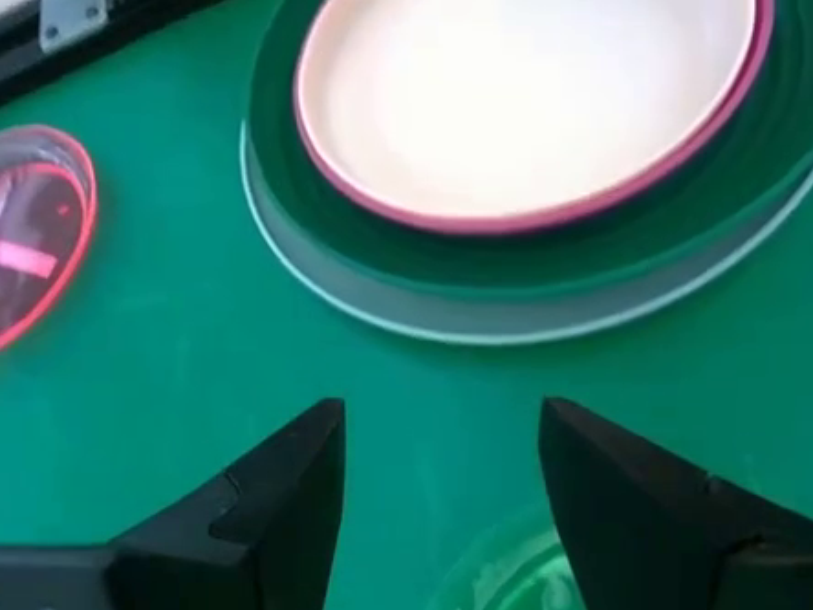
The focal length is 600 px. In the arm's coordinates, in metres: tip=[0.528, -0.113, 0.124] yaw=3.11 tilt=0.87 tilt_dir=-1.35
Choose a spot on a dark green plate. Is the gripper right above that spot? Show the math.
Dark green plate: pixel (802, 110)
Going straight down, the gripper lands at: (508, 533)
Error right in the picture ≈ 0.114 m
Error up in the picture ≈ 0.125 m
Picture right, in the arm's axes = (cos(yaw), sin(yaw)) = (cos(3.11), sin(3.11)) = (-1.000, 0.032)
Picture up, in the arm's axes = (-sin(yaw), cos(yaw)) = (-0.032, -1.000)
Move = error right * picture right + error up * picture up = 0.114 * (-1.000, 0.032) + 0.125 * (-0.032, -1.000) = (-0.118, -0.121) m
Goal = tip + move = (0.528, -0.113) + (-0.118, -0.121) = (0.410, -0.234) m
Length of the move = sqrt((-0.118)^2 + (-0.121)^2) = 0.169 m
Lined up (within 0.02 m)? 0.169 >= 0.02, so no
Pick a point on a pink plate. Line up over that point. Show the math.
Pink plate: pixel (346, 171)
Going straight down, the gripper lands at: (508, 533)
Error right in the picture ≈ -0.047 m
Error up in the picture ≈ 0.133 m
Picture right, in the arm's axes = (cos(yaw), sin(yaw)) = (cos(3.11), sin(3.11)) = (-1.000, 0.032)
Picture up, in the arm's axes = (-sin(yaw), cos(yaw)) = (-0.032, -1.000)
Move = error right * picture right + error up * picture up = -0.047 * (-1.000, 0.032) + 0.133 * (-0.032, -1.000) = (0.043, -0.135) m
Goal = tip + move = (0.528, -0.113) + (0.043, -0.135) = (0.571, -0.248) m
Length of the move = sqrt(0.043^2 + (-0.135)^2) = 0.142 m
Already lined up (within 0.02 m)? 0.142 >= 0.02, so no
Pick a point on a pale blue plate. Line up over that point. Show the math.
Pale blue plate: pixel (330, 273)
Going straight down, the gripper lands at: (508, 533)
Error right in the picture ≈ -0.061 m
Error up in the picture ≈ 0.101 m
Picture right, in the arm's axes = (cos(yaw), sin(yaw)) = (cos(3.11), sin(3.11)) = (-1.000, 0.032)
Picture up, in the arm's axes = (-sin(yaw), cos(yaw)) = (-0.032, -1.000)
Move = error right * picture right + error up * picture up = -0.061 * (-1.000, 0.032) + 0.101 * (-0.032, -1.000) = (0.058, -0.103) m
Goal = tip + move = (0.528, -0.113) + (0.058, -0.103) = (0.586, -0.216) m
Length of the move = sqrt(0.058^2 + (-0.103)^2) = 0.118 m
Already lined up (within 0.02 m)? 0.118 >= 0.02, so no
